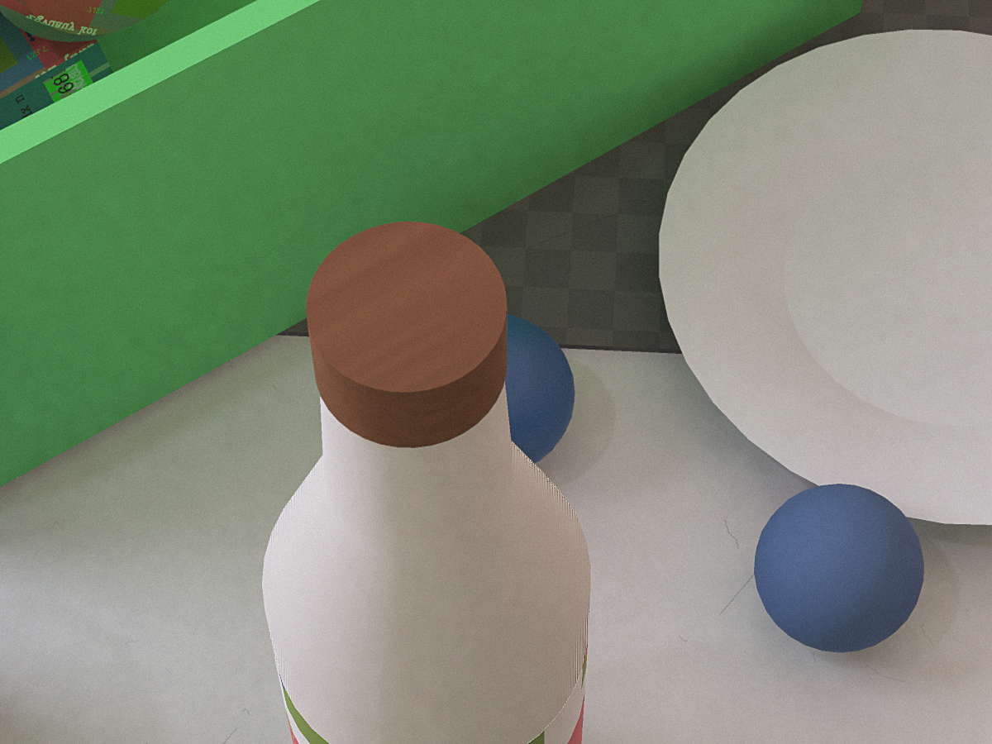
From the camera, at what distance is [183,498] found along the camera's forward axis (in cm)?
60.3

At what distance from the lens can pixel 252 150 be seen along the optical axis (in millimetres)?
556

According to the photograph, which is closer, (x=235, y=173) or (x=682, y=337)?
(x=235, y=173)

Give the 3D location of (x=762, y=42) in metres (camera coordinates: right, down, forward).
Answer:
(0.073, -0.090, 0.658)

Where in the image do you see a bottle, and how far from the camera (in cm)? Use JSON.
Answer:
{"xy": [423, 518], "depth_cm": 38.7}

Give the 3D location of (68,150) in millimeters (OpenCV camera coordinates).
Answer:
(-92, -47, 516)

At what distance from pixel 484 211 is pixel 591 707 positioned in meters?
0.141

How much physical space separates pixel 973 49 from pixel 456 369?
0.339 meters

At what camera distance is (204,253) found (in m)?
0.577

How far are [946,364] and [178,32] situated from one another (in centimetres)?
23.0

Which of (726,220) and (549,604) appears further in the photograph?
(726,220)

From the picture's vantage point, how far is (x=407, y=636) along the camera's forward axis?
16.13 inches

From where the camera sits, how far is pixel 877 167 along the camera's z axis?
0.645 m

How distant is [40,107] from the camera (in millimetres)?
619

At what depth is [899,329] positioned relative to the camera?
620 mm

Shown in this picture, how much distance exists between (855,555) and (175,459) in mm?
174

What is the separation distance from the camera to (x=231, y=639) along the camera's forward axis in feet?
1.916
